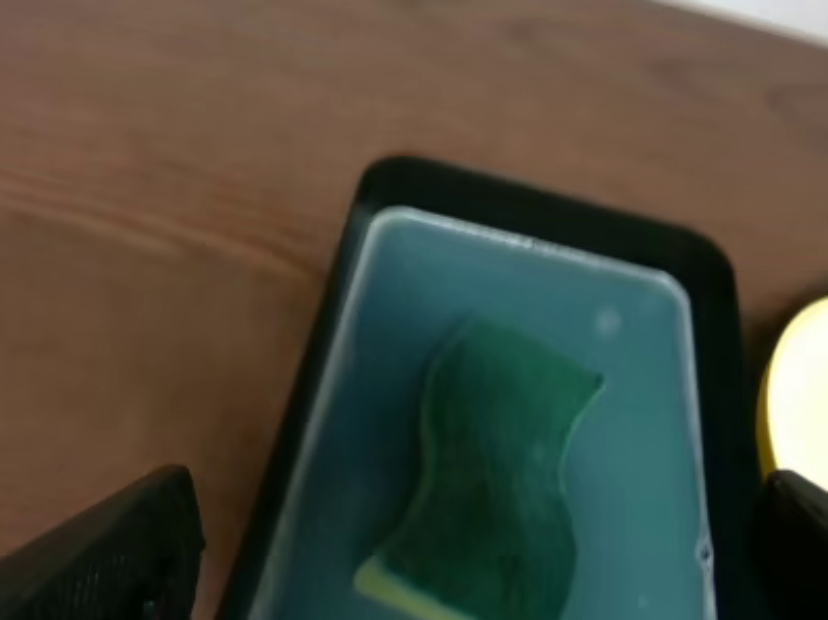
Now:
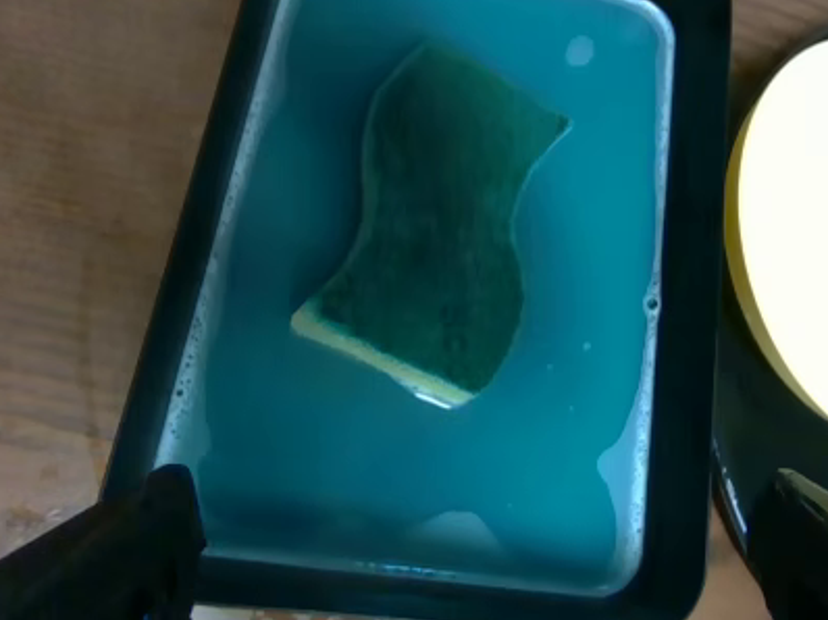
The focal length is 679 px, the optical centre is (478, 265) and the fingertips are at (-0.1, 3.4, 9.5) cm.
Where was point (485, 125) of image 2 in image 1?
[530, 385]
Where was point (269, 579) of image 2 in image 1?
out of view
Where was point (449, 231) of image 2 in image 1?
[503, 483]
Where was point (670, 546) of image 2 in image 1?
out of view
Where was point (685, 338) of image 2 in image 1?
[743, 587]
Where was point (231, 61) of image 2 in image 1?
[314, 334]
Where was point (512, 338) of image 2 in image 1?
[570, 590]
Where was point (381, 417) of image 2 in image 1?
out of view
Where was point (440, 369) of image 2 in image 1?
out of view
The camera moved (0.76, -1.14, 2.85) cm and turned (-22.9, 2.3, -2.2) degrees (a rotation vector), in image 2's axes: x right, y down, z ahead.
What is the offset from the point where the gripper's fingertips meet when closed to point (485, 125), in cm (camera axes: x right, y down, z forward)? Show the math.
Same point in image 1: (530, 385)
Lens distortion: small
With the camera's turn undone = (530, 385) rotated by (22.9, -2.3, 2.2) degrees = (503, 111)
Shift in x = 503 - 485 = 18 px
Pixels from centre = 503 - 478 = 25 px
Depth = (focal length * move right - pixels from centre * move ahead) / shift = (679 * 0.76 - 25 * 2.85) / 18 = (516.04 - 71.25) / 18 = 444.79 / 18 = 24.7 cm
Right of the camera = (x - centre x) * depth / focal length = (485 - 478) * 24.7 / 679 = 0.3 cm
Down from the camera = (y - centre y) * depth / focal length = (125 - 265) * 24.7 / 679 = -5.1 cm
Offset = (right, down, depth) - fingertips = (0.3, -5.1, 24.7) - (-0.1, 3.4, 9.5) = (0.4, -8.5, 15.2) cm
Would the fingertips close on that exact spot? no
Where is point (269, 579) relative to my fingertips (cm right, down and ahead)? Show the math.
Same point in image 1: out of view, so can't triangulate
Estimated depth: about 21.1 cm
Right of the camera: about -6.6 cm
Down from the camera: about 9.9 cm
Offset = (right, down, depth) - fingertips = (-6.6, 9.9, 21.1) - (-0.1, 3.4, 9.5) = (-6.5, 6.5, 11.6) cm
Would the fingertips close on that exact spot? no
